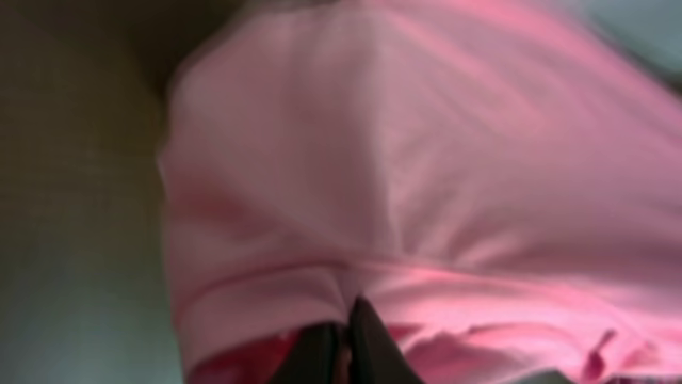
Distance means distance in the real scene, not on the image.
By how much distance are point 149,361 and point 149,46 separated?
9.56 inches

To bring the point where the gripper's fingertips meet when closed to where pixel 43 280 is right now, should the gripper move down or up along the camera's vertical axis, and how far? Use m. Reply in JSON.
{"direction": "down", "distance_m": 0.025}

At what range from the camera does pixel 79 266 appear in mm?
241

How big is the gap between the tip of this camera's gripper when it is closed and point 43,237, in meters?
0.246

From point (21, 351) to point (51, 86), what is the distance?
0.179 m

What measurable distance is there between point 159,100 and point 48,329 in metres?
0.178

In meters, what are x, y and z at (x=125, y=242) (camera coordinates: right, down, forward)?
(-0.163, 0.037, 0.256)

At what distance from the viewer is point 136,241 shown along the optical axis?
0.259m

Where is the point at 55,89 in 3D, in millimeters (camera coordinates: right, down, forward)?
(-203, -73, 241)

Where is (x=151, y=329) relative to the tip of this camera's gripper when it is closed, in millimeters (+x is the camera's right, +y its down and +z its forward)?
(-145, 70, 166)

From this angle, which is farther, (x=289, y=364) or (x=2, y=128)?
(x=2, y=128)

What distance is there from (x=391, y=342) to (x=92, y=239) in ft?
0.856

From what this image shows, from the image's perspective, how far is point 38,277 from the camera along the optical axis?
231 millimetres

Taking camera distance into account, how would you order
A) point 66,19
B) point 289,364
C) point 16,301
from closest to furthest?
point 289,364
point 16,301
point 66,19

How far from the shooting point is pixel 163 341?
264 millimetres

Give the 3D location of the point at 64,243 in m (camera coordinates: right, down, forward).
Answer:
(-0.194, 0.035, 0.238)

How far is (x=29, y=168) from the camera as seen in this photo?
0.231 meters

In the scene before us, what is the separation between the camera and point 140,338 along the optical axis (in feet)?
0.842

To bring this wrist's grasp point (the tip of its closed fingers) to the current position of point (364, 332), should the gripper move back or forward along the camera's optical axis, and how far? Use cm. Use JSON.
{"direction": "back", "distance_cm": 2.5}

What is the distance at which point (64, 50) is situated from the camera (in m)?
0.245

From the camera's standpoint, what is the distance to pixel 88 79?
9.87 inches

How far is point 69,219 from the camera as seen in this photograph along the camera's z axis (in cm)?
24.0

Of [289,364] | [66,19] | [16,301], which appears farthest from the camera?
[66,19]

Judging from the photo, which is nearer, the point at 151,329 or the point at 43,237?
the point at 43,237

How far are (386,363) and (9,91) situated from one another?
303 mm

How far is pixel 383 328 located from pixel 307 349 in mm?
18
